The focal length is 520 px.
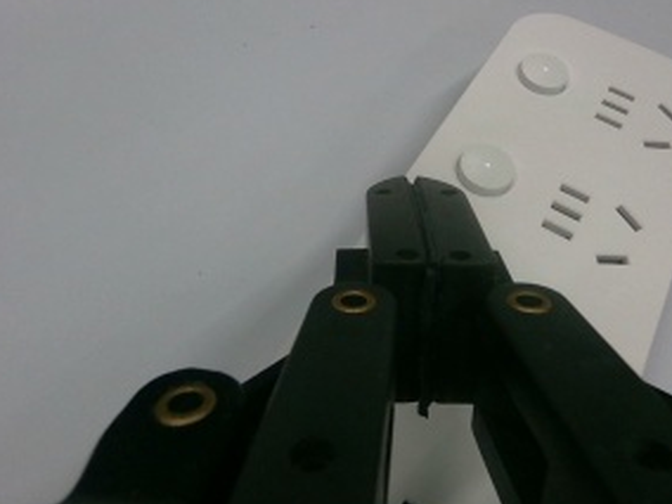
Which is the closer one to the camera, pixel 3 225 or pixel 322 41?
pixel 3 225

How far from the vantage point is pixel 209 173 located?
16.7 centimetres

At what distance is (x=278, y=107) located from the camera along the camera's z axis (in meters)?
0.18

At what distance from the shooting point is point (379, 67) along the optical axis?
0.19 meters

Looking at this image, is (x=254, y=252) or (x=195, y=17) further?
(x=195, y=17)

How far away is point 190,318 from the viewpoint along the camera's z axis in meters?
0.14

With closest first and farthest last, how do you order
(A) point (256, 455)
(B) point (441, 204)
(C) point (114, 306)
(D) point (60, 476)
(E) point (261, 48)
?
(A) point (256, 455), (B) point (441, 204), (D) point (60, 476), (C) point (114, 306), (E) point (261, 48)

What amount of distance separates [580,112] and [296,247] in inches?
3.52

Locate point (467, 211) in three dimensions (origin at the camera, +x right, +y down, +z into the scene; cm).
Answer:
(2.6, -0.8, 9.8)

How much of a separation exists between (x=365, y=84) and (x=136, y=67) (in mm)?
83

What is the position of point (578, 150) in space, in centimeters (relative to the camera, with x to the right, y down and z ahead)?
(6.4, -2.7, 13.1)

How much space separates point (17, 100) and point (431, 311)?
6.67 inches

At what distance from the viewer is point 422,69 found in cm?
19.1

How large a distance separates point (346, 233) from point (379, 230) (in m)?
0.06

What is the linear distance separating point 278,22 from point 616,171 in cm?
14.0

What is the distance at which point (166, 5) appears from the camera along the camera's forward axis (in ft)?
0.68

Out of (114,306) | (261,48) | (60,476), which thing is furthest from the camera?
(261,48)

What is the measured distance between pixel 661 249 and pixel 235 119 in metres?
0.14

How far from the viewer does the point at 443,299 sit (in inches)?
3.21

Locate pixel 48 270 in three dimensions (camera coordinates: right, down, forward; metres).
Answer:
(-0.080, 0.005, 0.150)

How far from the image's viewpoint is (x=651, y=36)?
20.5 cm

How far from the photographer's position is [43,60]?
0.628ft

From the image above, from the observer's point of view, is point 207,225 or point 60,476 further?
point 207,225
